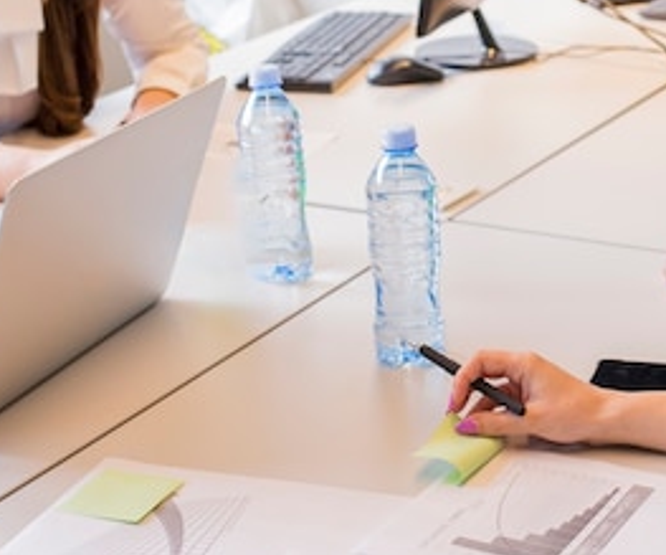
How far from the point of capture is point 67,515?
156 centimetres

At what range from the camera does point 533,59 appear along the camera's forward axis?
2.99 m

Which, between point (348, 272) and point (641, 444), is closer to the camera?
point (641, 444)

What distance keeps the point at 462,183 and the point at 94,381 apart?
0.72m

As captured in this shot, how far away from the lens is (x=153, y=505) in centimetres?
156

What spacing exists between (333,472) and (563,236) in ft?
2.17

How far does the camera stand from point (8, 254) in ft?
5.41

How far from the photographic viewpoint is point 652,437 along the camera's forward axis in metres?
1.61

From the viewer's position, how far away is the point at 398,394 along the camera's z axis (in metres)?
1.76

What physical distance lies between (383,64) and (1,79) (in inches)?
24.1

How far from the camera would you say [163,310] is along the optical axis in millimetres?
2008

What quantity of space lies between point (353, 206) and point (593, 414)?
2.49 ft

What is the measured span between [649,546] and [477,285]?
60 centimetres

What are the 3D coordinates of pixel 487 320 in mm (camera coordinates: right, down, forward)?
(161, 44, 1928)

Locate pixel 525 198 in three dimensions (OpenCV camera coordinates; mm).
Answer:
(242, -99, 2327)

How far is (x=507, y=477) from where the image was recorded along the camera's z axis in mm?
1590

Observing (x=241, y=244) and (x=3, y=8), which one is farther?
(x=3, y=8)

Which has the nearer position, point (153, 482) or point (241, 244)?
point (153, 482)

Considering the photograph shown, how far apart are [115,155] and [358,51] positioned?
126cm

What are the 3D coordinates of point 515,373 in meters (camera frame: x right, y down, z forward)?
(0.16, 0.09, 1.66)

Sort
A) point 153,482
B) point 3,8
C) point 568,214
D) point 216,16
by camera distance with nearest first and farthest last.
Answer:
1. point 153,482
2. point 568,214
3. point 3,8
4. point 216,16

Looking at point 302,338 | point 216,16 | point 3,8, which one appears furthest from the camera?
point 216,16

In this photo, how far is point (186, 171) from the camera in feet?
6.44
